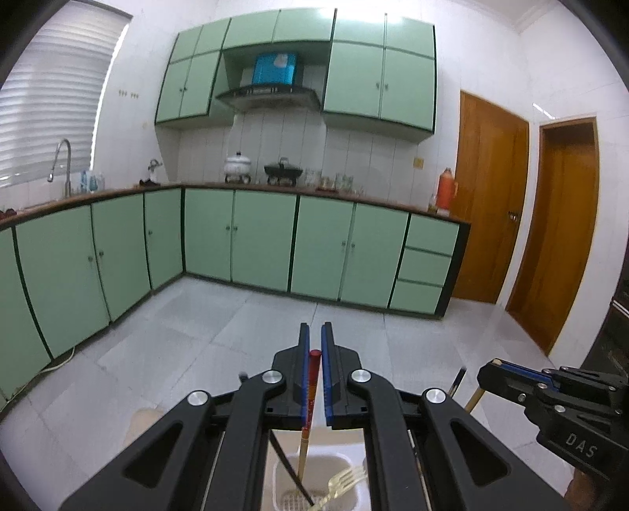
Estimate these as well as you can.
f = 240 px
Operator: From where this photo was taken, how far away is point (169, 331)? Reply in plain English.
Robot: The range from the camera to point (169, 331) is 1.21 m.
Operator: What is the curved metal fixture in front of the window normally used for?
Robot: Dispensing water
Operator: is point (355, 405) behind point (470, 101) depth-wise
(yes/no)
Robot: no
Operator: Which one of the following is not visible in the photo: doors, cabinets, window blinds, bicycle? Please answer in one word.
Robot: Bicycle
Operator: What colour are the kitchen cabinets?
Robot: The kitchen cabinets are light green.
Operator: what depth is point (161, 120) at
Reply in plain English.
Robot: The depth of point (161, 120) is 1.57 m.
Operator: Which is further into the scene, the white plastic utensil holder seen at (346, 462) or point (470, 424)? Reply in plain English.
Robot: Comparing how far the white plastic utensil holder seen at (346, 462) and point (470, 424) are from the camera, the farther is the white plastic utensil holder seen at (346, 462).
